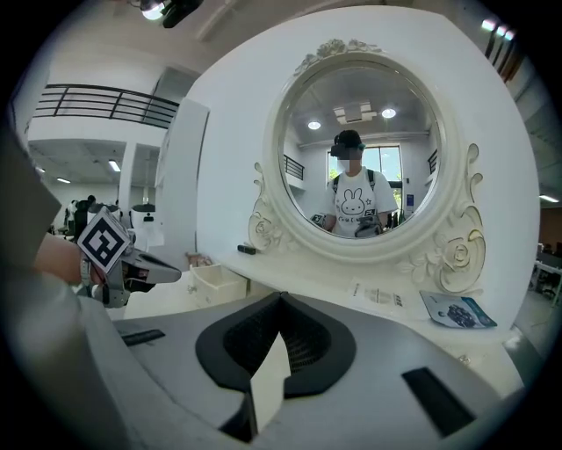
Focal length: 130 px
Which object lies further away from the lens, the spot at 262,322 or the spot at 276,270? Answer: spot at 276,270
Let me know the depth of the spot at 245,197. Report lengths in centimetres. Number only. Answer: 50.3
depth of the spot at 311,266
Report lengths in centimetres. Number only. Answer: 33.4
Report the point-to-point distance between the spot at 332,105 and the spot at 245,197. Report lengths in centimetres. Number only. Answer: 43.9
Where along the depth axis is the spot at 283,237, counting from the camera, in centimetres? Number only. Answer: 38.7
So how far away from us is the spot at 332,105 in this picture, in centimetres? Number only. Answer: 31.1
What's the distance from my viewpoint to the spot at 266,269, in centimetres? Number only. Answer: 34.1
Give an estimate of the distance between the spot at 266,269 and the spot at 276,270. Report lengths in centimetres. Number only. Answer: 2.6
